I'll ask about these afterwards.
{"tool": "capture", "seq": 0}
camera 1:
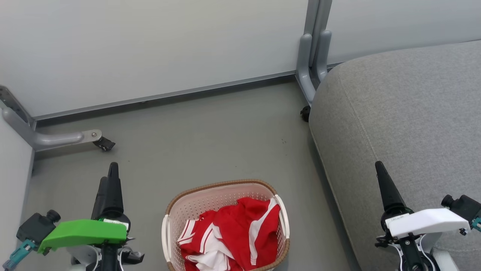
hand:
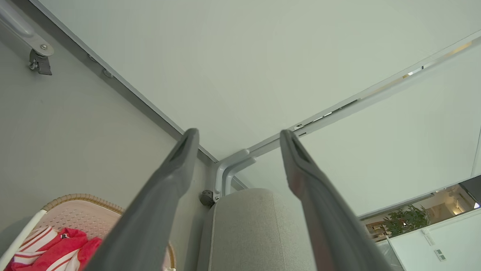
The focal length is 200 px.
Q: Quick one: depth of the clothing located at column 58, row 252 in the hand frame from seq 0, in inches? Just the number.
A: 13.8
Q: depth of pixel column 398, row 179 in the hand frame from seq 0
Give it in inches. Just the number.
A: 44.6
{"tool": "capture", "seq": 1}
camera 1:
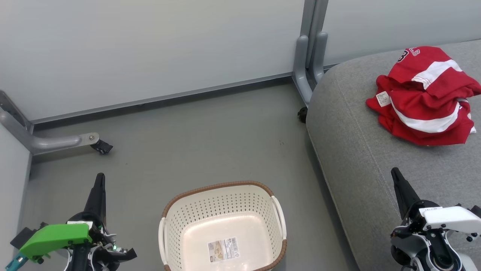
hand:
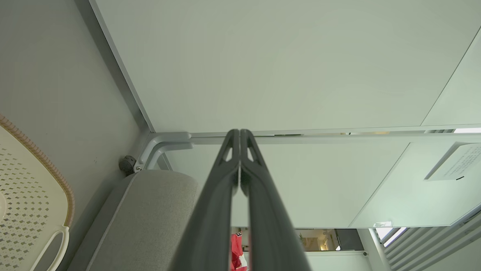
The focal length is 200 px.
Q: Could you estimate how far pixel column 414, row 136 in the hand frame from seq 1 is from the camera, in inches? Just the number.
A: 33.0
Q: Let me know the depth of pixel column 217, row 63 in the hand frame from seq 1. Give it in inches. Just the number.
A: 25.8
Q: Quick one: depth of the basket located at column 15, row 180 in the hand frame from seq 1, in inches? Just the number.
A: 13.7
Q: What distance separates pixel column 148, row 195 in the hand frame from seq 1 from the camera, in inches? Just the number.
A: 24.1
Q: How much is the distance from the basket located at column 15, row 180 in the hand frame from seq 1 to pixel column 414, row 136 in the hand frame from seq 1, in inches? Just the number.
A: 49.1
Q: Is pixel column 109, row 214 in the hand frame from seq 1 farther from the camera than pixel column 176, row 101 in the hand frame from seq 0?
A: no
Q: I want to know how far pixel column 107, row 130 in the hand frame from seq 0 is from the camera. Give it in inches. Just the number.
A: 24.2
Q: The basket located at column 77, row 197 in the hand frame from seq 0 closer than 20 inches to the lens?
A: yes
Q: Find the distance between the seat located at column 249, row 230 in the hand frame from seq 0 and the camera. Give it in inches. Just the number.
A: 23.6
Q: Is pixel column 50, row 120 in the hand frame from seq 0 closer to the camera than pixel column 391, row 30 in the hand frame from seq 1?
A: yes
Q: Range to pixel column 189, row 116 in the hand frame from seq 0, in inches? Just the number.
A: 30.8
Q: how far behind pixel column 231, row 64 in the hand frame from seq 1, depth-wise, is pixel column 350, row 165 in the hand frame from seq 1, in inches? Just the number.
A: 13.2
